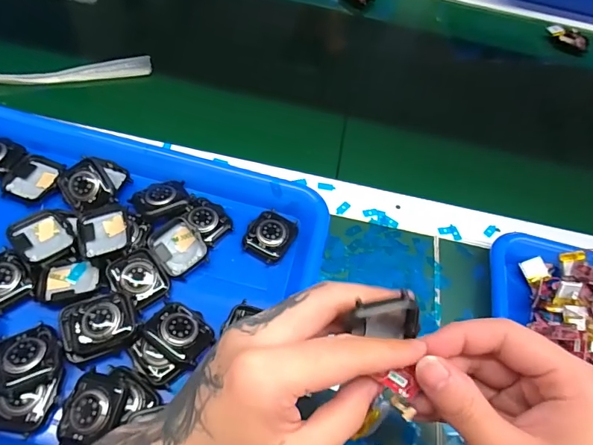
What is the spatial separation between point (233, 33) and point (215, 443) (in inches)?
68.15

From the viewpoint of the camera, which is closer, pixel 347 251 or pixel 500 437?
pixel 500 437

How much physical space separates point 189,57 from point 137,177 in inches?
57.29

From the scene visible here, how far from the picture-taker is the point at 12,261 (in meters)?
0.309

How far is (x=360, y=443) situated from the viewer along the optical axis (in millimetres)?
292

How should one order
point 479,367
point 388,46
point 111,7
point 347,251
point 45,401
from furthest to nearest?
point 111,7
point 388,46
point 347,251
point 45,401
point 479,367

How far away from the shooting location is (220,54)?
1689 mm

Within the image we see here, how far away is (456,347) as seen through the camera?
20.9cm

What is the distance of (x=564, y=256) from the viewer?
36.5 centimetres

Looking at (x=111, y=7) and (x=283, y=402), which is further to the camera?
(x=111, y=7)

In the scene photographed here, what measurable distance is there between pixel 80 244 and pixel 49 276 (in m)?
0.033

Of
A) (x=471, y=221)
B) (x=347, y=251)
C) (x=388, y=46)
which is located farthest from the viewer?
(x=388, y=46)

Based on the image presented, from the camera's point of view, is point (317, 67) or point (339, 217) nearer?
point (339, 217)

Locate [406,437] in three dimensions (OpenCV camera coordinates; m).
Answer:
(0.077, 0.151, 0.296)

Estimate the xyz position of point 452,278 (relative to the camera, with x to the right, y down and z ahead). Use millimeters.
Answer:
(137, 49, 371)

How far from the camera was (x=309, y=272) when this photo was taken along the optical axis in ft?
1.070

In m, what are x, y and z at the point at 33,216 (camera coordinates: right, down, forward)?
(-0.202, -0.004, 0.325)

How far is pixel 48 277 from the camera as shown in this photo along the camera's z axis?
31.5cm

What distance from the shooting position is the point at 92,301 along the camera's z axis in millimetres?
297

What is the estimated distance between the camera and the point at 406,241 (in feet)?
1.260

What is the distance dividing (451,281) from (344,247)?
0.098 metres

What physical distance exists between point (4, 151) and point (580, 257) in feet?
1.635

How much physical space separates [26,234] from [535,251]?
41.7 centimetres
